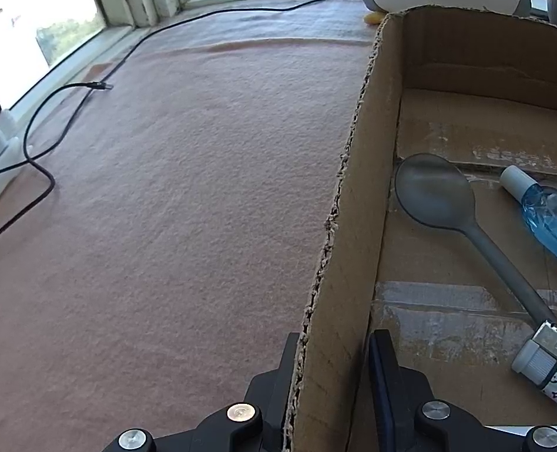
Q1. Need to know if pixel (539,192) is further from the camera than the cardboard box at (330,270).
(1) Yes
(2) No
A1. (1) Yes

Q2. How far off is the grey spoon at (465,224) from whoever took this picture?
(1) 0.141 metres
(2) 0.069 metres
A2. (1) 0.141 metres

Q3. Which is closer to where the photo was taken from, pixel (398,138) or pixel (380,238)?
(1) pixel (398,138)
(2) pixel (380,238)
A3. (2) pixel (380,238)

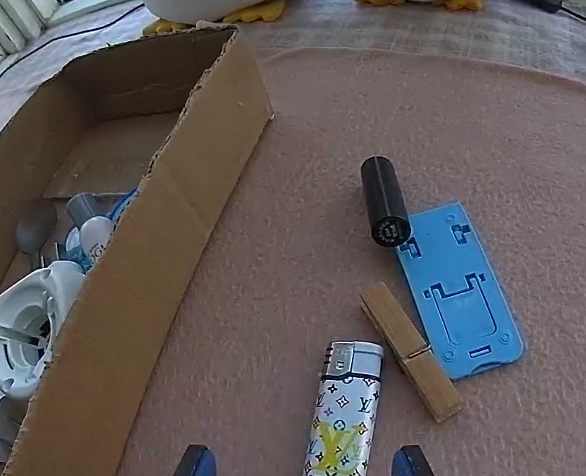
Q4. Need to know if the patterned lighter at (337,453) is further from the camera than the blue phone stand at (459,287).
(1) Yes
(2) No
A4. (2) No

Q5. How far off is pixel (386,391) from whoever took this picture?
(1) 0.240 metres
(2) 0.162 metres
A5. (2) 0.162 metres

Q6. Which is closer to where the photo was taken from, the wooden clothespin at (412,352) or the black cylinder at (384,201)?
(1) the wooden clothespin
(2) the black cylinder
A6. (1) the wooden clothespin

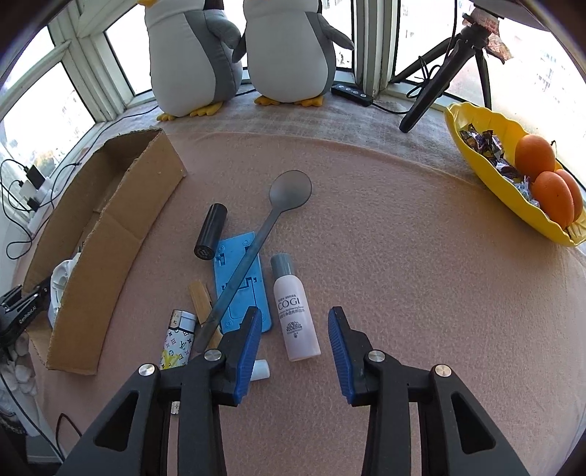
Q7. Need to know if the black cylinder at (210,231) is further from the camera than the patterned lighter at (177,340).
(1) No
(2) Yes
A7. (2) Yes

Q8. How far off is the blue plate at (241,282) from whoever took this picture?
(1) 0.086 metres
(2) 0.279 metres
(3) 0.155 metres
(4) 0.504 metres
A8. (3) 0.155 metres

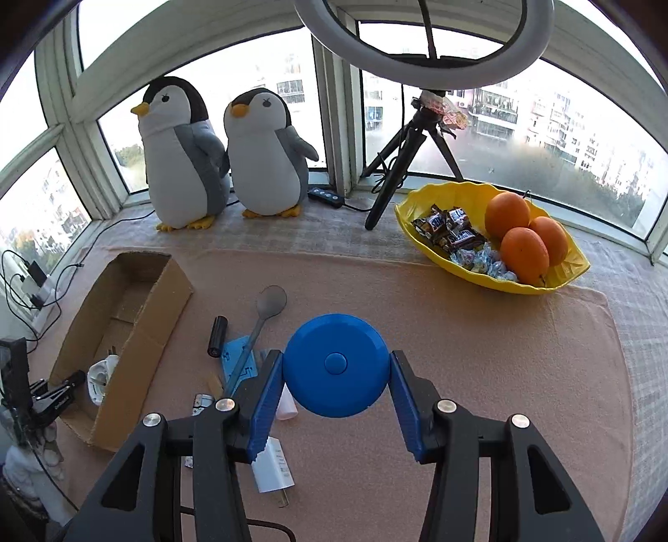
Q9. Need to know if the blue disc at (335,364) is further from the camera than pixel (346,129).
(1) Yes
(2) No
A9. (2) No

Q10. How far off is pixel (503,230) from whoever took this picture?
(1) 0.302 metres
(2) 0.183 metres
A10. (1) 0.302 metres

